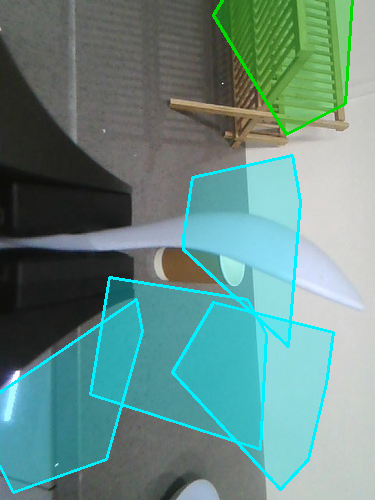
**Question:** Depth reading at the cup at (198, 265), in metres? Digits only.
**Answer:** 0.591

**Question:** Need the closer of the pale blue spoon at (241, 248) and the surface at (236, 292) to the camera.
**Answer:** pale blue spoon at (241, 248)

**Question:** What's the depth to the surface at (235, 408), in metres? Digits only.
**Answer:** 0.863

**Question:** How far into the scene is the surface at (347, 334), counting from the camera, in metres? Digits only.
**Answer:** 0.922

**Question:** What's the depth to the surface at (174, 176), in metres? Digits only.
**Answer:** 0.720

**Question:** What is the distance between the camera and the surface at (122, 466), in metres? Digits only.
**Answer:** 0.541

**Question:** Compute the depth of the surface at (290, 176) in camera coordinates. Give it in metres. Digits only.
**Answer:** 1.003

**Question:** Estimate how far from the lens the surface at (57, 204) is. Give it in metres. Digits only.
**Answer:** 0.088

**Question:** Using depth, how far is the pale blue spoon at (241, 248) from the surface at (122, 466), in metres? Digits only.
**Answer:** 0.554

